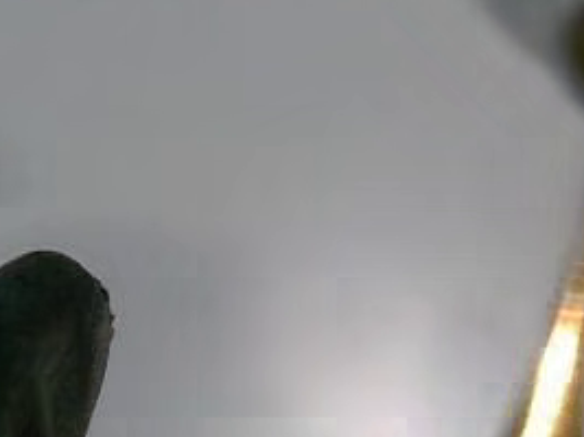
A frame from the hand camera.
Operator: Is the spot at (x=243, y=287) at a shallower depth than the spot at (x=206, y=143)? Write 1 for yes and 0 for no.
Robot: 1
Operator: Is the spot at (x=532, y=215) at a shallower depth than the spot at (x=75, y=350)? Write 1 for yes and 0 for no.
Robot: 0
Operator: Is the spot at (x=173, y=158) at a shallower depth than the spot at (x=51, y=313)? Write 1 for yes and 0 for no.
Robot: 0
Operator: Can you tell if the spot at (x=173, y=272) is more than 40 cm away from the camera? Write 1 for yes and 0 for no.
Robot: 0
